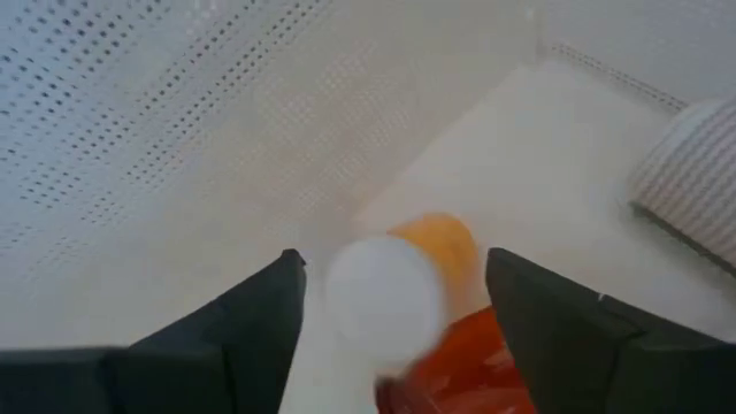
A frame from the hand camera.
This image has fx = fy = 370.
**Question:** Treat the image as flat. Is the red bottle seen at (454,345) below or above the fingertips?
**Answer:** The red bottle seen at (454,345) appears below the fingertips in the image.

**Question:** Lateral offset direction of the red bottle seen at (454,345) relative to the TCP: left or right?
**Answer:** Easy: right.

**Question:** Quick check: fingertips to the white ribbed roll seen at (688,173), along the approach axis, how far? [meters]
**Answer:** Around 0.030 m forward.

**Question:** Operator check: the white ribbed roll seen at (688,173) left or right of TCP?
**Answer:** My answer: right.

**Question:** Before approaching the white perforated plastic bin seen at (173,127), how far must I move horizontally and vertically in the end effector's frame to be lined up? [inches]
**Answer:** It's 3.4 in to the left and 1.3 in up in the gripper's frame.

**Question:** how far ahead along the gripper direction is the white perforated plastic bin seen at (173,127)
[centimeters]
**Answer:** It's 5.2 cm.

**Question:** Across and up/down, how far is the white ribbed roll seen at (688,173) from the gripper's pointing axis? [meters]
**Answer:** The in-plane displacement from the gripper axis to the white ribbed roll seen at (688,173) amounts to 0.102 m to the right and 0.022 m up.

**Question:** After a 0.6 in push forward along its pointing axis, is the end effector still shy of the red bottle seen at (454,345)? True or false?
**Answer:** true

